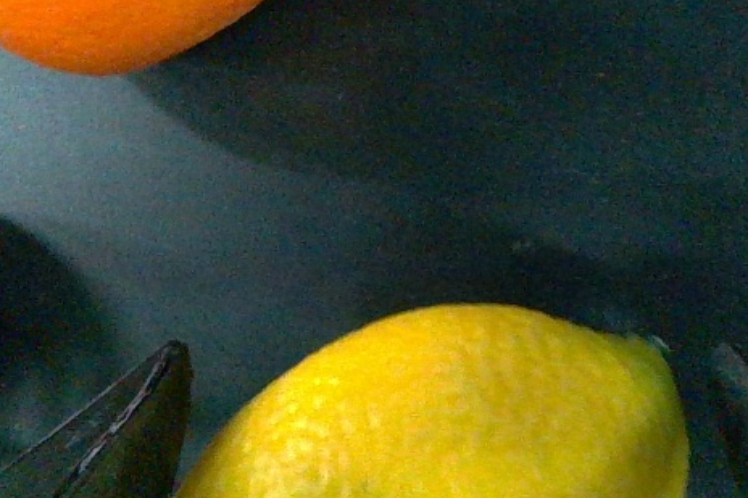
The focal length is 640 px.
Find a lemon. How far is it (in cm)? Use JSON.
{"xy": [474, 453], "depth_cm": 7.5}
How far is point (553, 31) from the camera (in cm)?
14.0
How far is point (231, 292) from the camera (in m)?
0.135
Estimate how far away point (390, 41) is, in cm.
14.2
